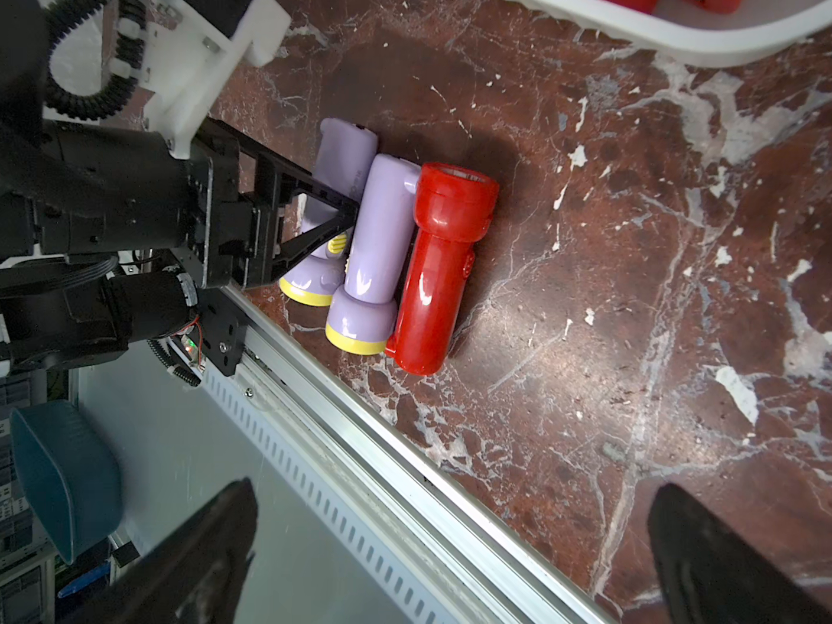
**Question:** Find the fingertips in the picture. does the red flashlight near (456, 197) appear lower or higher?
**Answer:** higher

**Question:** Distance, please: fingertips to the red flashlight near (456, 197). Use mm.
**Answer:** 145 mm

